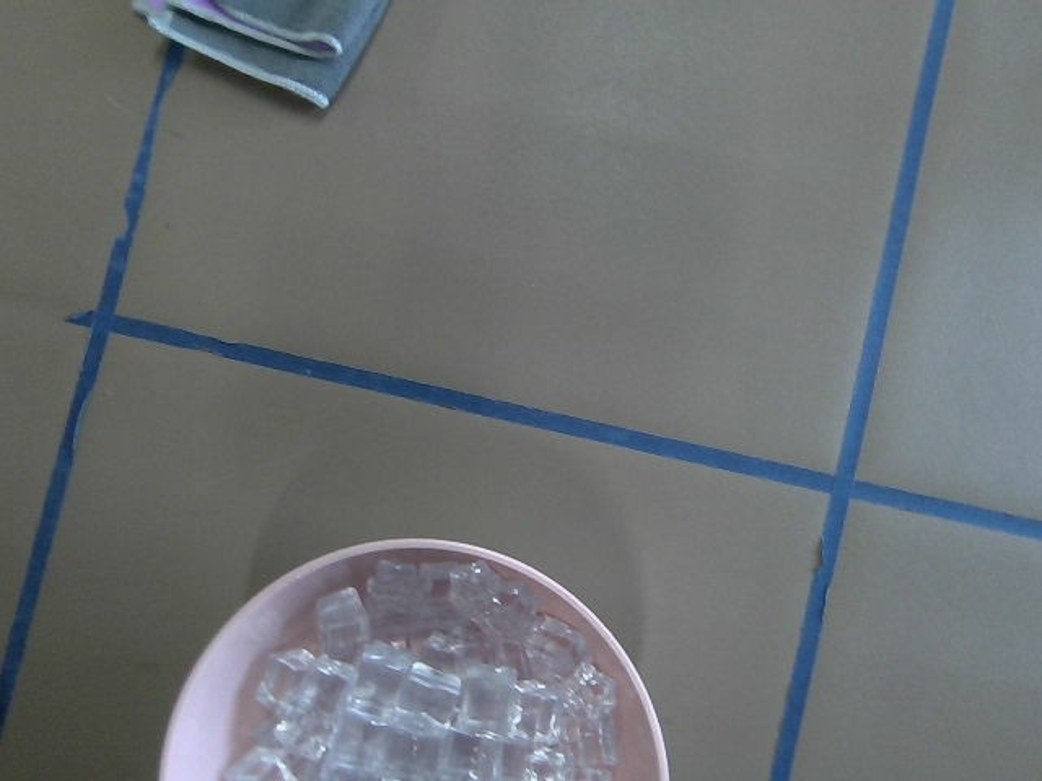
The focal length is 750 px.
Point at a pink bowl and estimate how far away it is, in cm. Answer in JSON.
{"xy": [215, 716], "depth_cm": 32.8}
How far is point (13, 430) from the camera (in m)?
0.402
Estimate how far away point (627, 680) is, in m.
0.308
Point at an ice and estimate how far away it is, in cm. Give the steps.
Position in the image: (345, 630)
Opposite edges: (337, 593), (350, 659)
Size in the image = sqrt((350 - 337)**2 + (659 - 593)**2) = 67 px
Actual size ~ 3.0 cm
Distance from the camera = focal length * actual size / size in the image = 750 * 3.0 / 67 = 33.6 cm
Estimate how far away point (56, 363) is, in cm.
40.4
